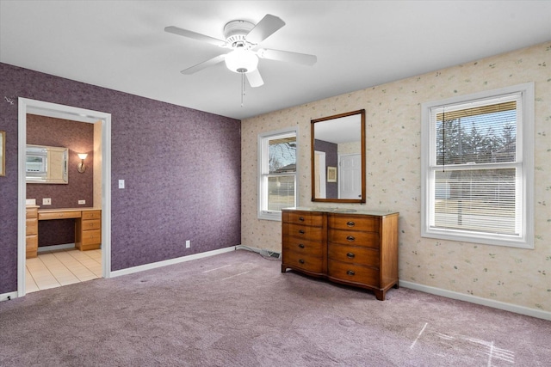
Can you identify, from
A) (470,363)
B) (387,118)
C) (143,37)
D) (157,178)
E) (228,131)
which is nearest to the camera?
(470,363)

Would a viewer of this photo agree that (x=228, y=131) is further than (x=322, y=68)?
Yes

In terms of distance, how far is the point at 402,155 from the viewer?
343 cm

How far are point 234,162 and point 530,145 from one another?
4072 mm

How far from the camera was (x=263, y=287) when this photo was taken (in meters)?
3.37

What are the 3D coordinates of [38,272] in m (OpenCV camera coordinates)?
(-3.20, 1.21, 3.94)

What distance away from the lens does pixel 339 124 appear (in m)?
4.02

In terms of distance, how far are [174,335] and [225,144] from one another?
345 centimetres

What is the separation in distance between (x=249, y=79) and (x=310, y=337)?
2.29 m

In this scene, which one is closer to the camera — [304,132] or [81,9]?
[81,9]

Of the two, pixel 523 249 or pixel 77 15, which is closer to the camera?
pixel 77 15

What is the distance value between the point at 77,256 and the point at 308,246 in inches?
157

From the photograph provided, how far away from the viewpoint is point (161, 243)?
428 centimetres

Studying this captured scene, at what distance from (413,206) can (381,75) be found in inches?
60.5

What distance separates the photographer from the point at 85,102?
11.6 ft

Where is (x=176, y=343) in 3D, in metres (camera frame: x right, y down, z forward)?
(-0.74, 1.20, 2.18)

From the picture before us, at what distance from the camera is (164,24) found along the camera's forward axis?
90.1 inches

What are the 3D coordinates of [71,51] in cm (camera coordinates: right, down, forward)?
(-190, -123, 272)

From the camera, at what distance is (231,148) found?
528 cm

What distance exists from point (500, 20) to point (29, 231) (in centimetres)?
644

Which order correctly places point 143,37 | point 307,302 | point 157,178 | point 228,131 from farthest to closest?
point 228,131 → point 157,178 → point 307,302 → point 143,37

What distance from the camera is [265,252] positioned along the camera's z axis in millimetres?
4938

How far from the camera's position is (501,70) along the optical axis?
2.79 m
